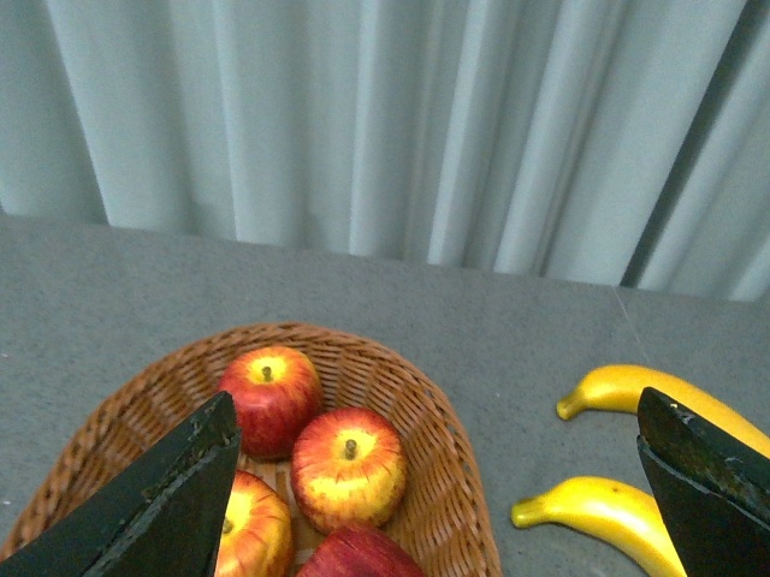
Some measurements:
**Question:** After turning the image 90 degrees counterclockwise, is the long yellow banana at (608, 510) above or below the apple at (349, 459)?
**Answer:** above

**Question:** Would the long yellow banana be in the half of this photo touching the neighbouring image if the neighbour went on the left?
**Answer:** no

